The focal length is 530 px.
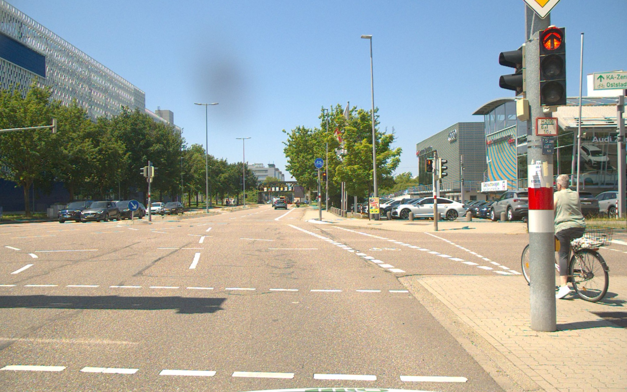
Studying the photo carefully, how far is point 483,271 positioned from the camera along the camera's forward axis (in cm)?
1043

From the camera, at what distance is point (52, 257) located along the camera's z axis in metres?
13.0

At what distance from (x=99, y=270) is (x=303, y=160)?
53.0 meters

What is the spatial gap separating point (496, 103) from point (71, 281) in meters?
57.6

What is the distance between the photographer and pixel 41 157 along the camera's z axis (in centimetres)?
5485

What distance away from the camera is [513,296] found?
25.8 feet

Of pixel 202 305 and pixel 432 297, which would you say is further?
pixel 432 297

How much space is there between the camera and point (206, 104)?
5097 cm

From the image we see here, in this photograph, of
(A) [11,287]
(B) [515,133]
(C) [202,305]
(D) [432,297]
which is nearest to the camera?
(C) [202,305]

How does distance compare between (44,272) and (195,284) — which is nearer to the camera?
(195,284)

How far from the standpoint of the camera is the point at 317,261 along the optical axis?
38.8ft

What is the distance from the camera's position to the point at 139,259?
40.4ft

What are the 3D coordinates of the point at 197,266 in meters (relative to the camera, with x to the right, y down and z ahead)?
(-2.54, 1.48, 11.06)

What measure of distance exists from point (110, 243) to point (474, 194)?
216ft

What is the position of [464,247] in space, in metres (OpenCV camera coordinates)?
(4.14, 1.48, 15.00)

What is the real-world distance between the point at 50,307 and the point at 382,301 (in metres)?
4.49

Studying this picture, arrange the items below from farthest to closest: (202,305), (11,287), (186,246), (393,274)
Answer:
(186,246) → (393,274) → (11,287) → (202,305)

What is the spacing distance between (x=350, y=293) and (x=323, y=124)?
5768 centimetres

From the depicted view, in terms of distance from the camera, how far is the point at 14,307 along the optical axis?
6.97 metres

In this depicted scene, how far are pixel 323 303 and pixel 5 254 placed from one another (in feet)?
33.6

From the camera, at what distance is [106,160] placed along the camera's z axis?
215 ft

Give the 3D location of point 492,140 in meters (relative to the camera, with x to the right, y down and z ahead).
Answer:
(20.22, -5.81, 61.13)

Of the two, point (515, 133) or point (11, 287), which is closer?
point (11, 287)
